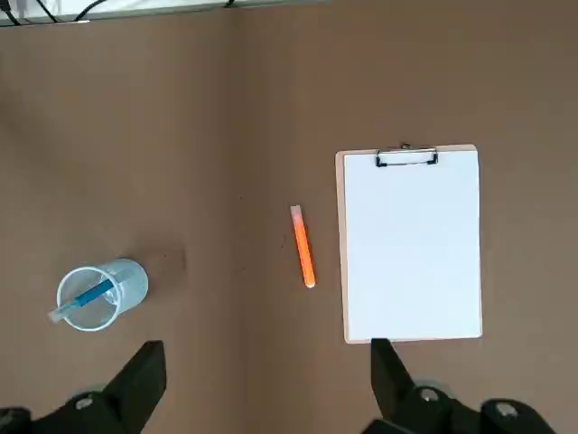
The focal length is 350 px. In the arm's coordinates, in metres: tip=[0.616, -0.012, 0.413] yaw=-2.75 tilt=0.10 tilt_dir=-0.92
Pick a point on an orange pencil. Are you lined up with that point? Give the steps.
Orange pencil: at (302, 258)
Spot straight below the gripper: (292, 248)
Gap right in the image ≈ 0.017 m
Gap up in the image ≈ -0.014 m
Image right, in the arm's axes = (cos(yaw), sin(yaw)) = (cos(-2.75), sin(-2.75)) = (-0.924, -0.382)
Image up, in the arm's axes = (-sin(yaw), cos(yaw)) = (0.382, -0.924)
Move = gap right * image right + gap up * image up = 0.017 * (-0.924, -0.382) + (-0.014) * (0.382, -0.924) = (-0.021, 0.006) m
Target = tip + move = (0.616, -0.012) + (-0.021, 0.006) = (0.595, -0.006) m
Length of the move = sqrt((-0.021)^2 + 0.006^2) = 0.022 m
Lined up (within 0.02 m)? 0.022 >= 0.02, so no
